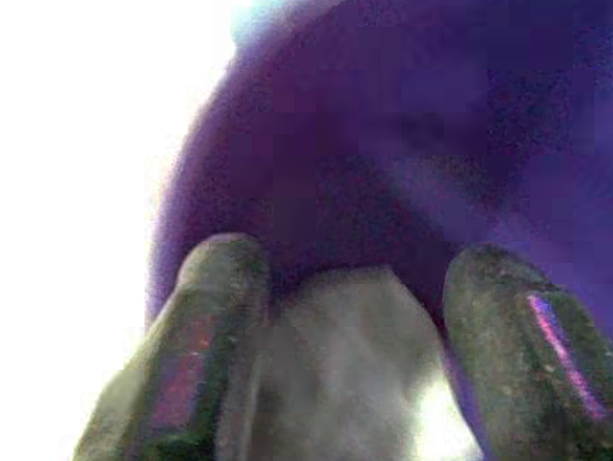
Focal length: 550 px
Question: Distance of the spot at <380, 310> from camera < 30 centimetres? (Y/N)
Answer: N

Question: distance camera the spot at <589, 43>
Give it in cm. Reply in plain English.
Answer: The spot at <589, 43> sits about 23.9 centimetres away.

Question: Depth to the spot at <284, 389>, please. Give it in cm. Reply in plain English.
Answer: Depth: 39.6 centimetres.

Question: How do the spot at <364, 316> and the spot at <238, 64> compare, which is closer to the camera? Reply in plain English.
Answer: the spot at <238, 64>

